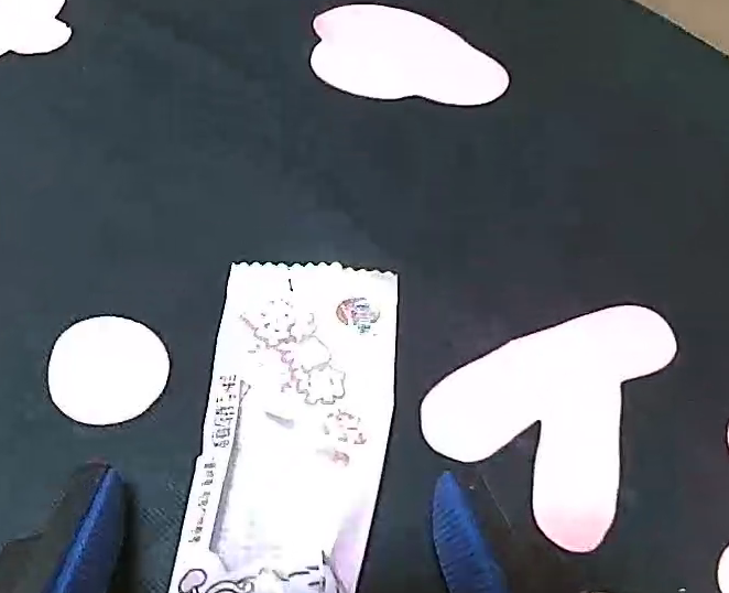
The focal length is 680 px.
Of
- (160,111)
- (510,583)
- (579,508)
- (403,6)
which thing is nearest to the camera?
(510,583)

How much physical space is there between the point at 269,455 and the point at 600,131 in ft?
0.50

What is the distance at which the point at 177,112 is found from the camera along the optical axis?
194 millimetres

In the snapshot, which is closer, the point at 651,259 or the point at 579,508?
the point at 579,508

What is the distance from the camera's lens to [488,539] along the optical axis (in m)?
0.10

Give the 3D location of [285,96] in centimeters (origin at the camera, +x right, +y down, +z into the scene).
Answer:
(-2.3, -6.2, 20.3)

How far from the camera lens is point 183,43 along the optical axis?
22.0cm

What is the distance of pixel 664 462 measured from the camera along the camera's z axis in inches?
5.43

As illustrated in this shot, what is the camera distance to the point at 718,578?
0.398 ft

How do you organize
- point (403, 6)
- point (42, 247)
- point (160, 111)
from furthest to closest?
1. point (403, 6)
2. point (160, 111)
3. point (42, 247)

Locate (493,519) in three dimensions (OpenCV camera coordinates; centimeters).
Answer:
(2.1, 3.5, 10.2)

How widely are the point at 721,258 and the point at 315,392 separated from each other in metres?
0.13

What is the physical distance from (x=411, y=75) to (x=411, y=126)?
0.091 feet

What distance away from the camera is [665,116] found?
0.726 ft

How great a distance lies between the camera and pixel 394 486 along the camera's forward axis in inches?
5.08

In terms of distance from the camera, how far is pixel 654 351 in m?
0.16

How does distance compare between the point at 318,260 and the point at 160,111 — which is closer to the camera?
the point at 318,260

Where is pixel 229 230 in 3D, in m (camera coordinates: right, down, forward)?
(-0.033, -0.016, 0.165)

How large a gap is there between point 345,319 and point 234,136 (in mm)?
72

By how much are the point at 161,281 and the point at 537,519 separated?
9.9 centimetres

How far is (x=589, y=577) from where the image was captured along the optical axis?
120mm

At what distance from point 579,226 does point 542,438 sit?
0.222ft
